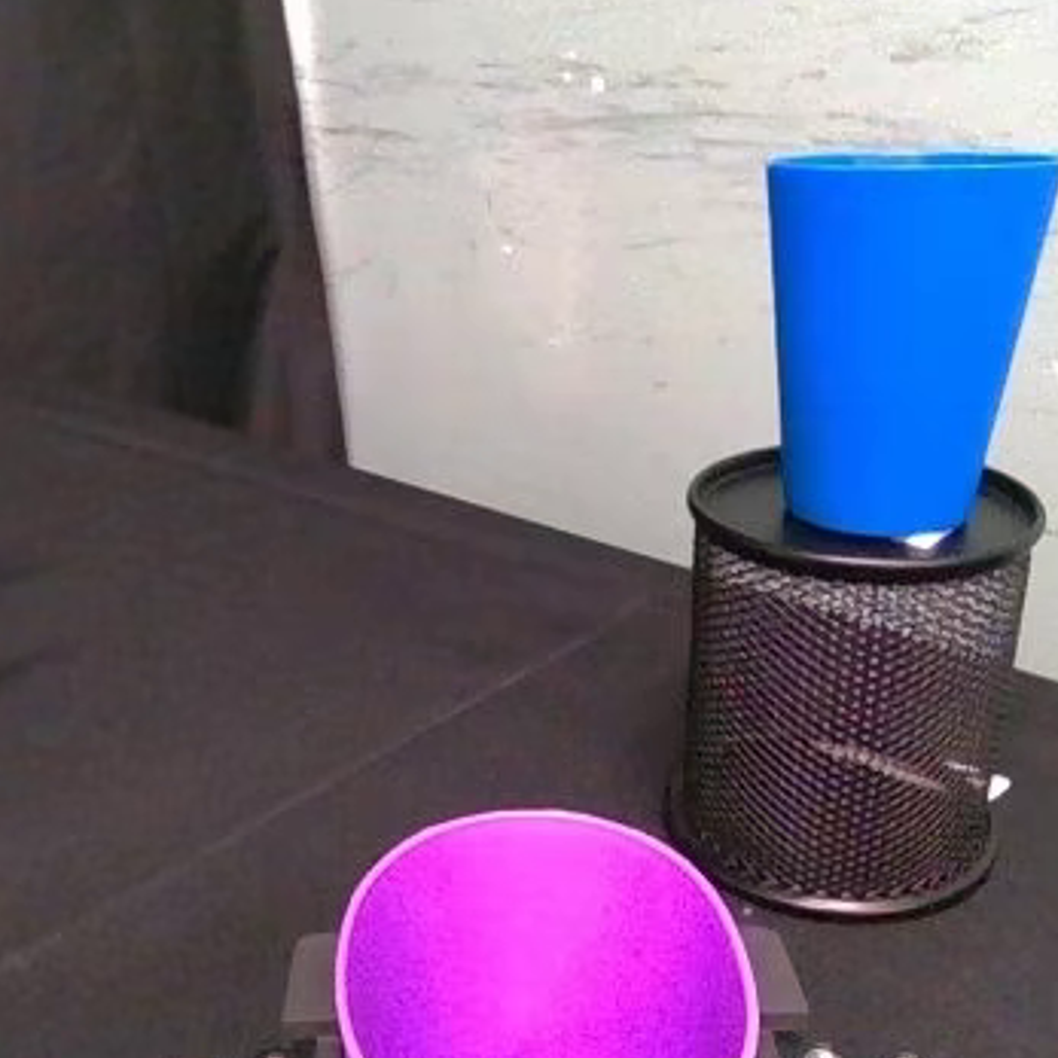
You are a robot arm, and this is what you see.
the blue cup at pixel x=900, y=254 width estimate (cm): 5.0
depth reading for the blue cup at pixel x=900, y=254 (cm): 24.9
the blue cup at pixel x=900, y=254 tip-to-tip length (cm): 8.6
